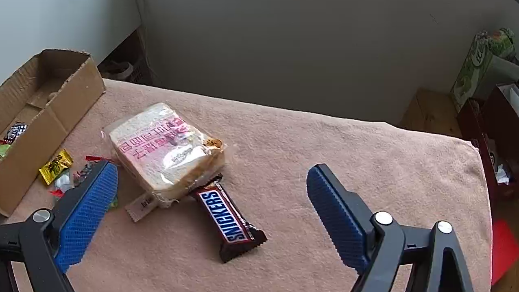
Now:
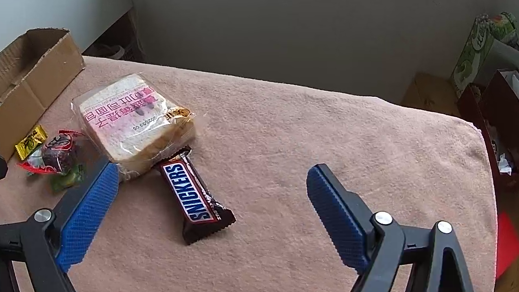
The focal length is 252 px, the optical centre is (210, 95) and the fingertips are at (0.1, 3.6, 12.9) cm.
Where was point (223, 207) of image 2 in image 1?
[256, 228]
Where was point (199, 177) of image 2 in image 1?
[233, 203]
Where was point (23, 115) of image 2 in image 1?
[47, 139]
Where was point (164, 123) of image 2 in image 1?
[200, 154]
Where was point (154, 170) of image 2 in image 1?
[189, 196]
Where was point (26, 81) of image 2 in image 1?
[50, 105]
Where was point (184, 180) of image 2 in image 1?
[221, 206]
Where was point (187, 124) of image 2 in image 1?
[219, 154]
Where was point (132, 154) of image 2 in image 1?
[171, 184]
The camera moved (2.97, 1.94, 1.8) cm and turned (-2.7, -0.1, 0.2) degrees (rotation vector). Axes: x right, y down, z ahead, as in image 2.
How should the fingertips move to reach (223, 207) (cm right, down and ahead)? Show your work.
Same point in image 1: (256, 228)
Lens distortion: too large to triangulate
Depth ~ 17.5 cm
Right of the camera ~ 1.0 cm
Down from the camera ~ 8.4 cm
Offset = (right, down, depth) - fingertips = (1.0, 8.4, 17.5) - (0.1, 3.6, 12.9) = (0.9, 4.8, 4.6) cm
If I closed now, would that point be between the fingertips? no
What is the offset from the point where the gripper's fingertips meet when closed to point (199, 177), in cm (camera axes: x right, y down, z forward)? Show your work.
Same point in image 1: (233, 203)
Lens distortion: too large to triangulate
Depth ~ 19.3 cm
Right of the camera ~ -0.9 cm
Down from the camera ~ 6.6 cm
Offset = (right, down, depth) - fingertips = (-0.9, 6.6, 19.3) - (0.1, 3.6, 12.9) = (-1.0, 3.0, 6.4) cm
If I closed now, would that point be between the fingertips? no
